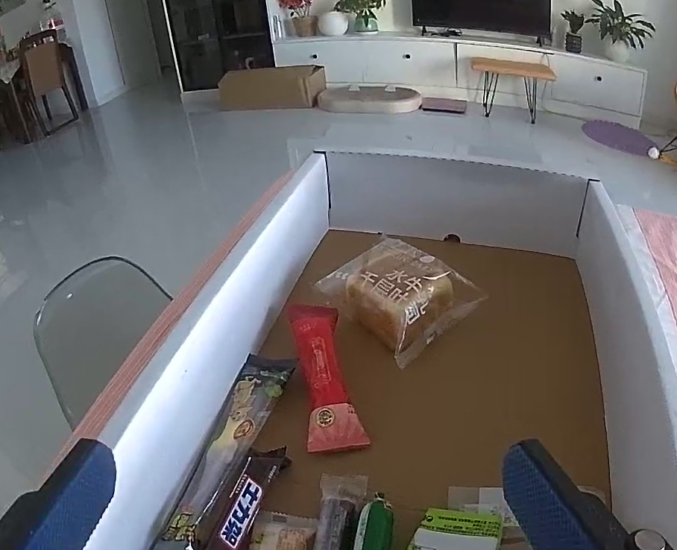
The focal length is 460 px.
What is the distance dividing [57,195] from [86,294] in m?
1.955

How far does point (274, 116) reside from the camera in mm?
2699

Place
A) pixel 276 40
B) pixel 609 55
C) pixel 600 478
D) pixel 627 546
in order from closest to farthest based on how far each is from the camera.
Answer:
1. pixel 627 546
2. pixel 600 478
3. pixel 609 55
4. pixel 276 40

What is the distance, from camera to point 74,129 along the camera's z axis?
322.3 centimetres

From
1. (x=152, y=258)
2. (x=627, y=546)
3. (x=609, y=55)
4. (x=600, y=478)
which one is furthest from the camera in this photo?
(x=609, y=55)

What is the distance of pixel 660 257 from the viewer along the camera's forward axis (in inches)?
18.02

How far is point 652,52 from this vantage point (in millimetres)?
2100

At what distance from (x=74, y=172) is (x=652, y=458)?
294.7cm

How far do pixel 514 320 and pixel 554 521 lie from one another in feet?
1.105

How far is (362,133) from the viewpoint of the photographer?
232.9 centimetres

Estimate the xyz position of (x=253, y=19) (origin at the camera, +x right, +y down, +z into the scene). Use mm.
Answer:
(-546, -1771, 2775)

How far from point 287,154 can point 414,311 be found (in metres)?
1.982

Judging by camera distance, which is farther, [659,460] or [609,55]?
[609,55]

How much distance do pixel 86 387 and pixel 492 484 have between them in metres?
0.613

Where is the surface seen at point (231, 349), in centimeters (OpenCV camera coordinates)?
(-8.2, 5.7, 34.2)

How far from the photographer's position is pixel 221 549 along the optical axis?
236 millimetres

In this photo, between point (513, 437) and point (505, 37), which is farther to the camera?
point (505, 37)

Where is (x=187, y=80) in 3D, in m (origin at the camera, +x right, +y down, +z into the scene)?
(-1.113, -1.501, 3.130)

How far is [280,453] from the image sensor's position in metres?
0.301

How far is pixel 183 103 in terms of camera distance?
3.232m

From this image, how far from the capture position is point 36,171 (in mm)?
2592

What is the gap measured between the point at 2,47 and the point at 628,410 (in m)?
5.296

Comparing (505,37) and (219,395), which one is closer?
(219,395)
